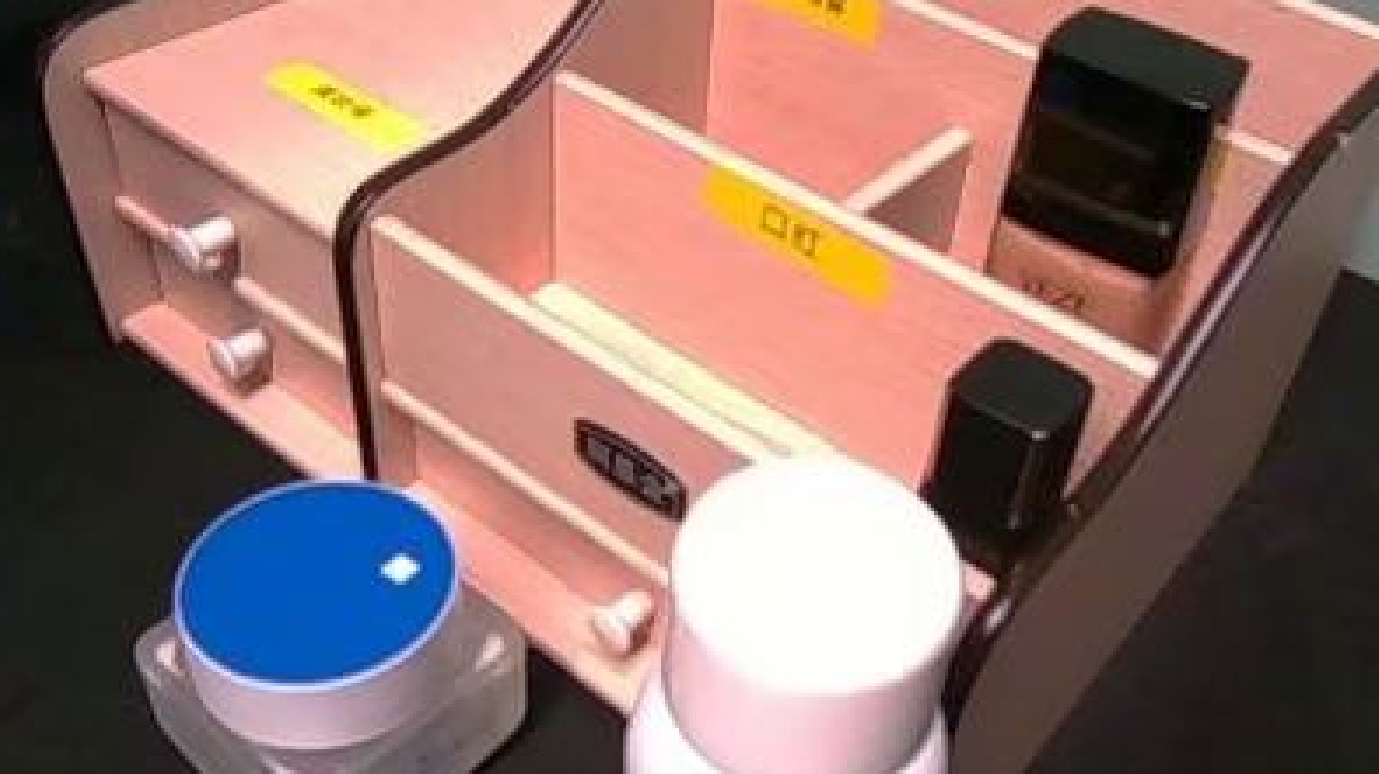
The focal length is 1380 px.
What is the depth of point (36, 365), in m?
0.38
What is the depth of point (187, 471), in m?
0.36
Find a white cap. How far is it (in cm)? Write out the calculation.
Pixel: (817, 576)
Endpoints: (675, 614), (954, 638)
Span in pixels = √((954 − 675)² + (638 − 614)²) = 280 px
Real span ≈ 3.2 cm
Depth = focal length × real span ÷ span in pixels = 1380 × 3.2 ÷ 280 = 15.8 cm
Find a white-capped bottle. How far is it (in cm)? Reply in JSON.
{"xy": [785, 733], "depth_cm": 15.8}
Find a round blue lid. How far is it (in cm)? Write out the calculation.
Pixel: (320, 583)
Endpoints: (176, 584), (456, 584)
Span in pixels = 456 − 176 = 280 px
Real span ≈ 5.3 cm
Depth = focal length × real span ÷ span in pixels = 1380 × 5.3 ÷ 280 = 26.1 cm
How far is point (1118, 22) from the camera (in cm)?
27.7
